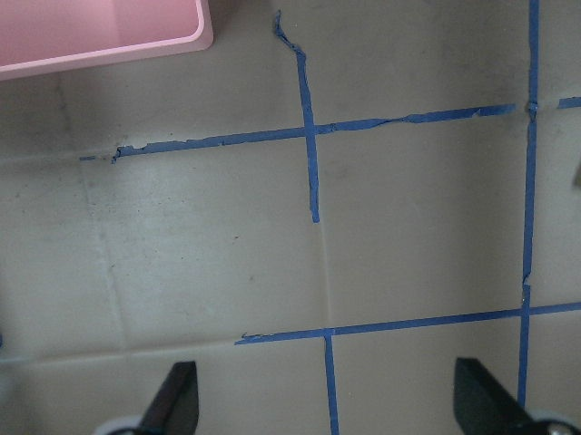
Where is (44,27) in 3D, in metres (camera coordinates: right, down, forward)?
(-0.251, -0.193, 0.425)

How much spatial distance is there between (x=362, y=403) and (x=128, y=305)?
0.313 m

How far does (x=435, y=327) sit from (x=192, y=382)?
428mm

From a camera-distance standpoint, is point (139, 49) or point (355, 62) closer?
point (139, 49)

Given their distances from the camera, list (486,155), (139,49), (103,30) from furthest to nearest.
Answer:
(486,155) → (103,30) → (139,49)

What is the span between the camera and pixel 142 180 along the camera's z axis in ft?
1.524

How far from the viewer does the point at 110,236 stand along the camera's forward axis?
479 mm

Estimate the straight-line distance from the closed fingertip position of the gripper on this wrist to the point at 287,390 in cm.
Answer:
40.0

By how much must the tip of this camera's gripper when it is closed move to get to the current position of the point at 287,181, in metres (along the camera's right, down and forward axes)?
(-0.017, -0.097, 0.306)

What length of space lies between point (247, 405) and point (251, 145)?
32.4 centimetres

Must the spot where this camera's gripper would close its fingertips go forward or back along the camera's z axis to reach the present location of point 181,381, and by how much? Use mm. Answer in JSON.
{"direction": "back", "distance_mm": 31}

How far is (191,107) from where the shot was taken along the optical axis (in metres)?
0.447

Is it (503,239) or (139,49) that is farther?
(503,239)

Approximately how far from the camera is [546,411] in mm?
537

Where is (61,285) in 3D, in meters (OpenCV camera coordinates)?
(-0.270, 0.080, 0.493)

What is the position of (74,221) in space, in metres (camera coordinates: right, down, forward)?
(-0.245, 0.005, 0.475)

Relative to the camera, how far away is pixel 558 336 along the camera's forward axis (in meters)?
0.513

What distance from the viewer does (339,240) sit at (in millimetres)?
482

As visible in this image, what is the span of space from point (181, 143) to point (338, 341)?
295 mm

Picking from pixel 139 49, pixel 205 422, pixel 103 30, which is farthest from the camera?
pixel 205 422

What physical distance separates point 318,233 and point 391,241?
0.278 ft

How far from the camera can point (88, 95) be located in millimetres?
443

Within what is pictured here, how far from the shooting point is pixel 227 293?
49.6 centimetres

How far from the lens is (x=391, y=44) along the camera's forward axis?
43.4 cm

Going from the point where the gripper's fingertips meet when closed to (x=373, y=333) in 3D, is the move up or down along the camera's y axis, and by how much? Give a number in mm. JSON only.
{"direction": "down", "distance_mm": 82}

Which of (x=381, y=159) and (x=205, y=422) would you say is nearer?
(x=381, y=159)

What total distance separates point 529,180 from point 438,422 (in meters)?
0.322
